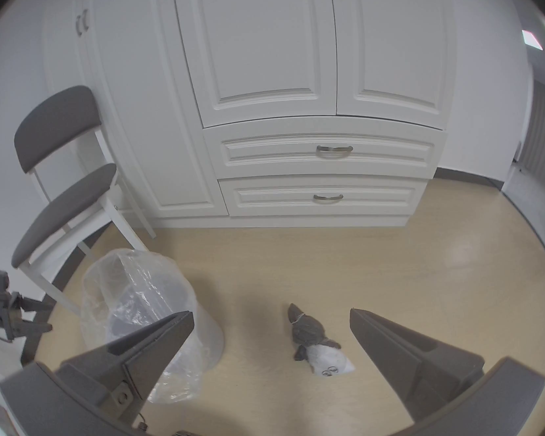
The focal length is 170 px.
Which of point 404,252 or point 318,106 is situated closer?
point 318,106

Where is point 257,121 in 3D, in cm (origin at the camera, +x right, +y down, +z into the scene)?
(-4.1, -27.6, 45.1)

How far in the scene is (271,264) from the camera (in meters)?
0.61

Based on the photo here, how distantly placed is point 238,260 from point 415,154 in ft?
2.41

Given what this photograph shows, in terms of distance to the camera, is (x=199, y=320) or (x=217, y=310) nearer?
(x=199, y=320)

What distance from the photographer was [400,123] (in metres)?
0.40

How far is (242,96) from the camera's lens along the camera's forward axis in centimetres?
41.6

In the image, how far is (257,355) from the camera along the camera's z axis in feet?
1.24

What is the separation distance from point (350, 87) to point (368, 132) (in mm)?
136

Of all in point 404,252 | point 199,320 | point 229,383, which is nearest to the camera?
point 199,320

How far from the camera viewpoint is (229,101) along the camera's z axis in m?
0.42

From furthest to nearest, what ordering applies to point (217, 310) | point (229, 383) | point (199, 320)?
point (217, 310) → point (229, 383) → point (199, 320)

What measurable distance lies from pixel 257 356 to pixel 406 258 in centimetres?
63.6

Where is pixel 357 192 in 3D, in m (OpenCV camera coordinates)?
(0.306, -0.095, 0.582)

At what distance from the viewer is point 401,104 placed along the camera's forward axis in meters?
0.37

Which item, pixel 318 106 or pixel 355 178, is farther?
pixel 355 178

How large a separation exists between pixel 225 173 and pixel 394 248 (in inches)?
28.00

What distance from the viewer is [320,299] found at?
1.601 feet

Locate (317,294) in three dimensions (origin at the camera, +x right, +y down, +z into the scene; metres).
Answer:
(0.146, 0.242, 0.500)

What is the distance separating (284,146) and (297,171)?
0.09 metres

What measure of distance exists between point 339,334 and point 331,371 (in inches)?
4.99

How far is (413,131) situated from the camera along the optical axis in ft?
1.33

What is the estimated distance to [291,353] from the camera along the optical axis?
1.227 feet
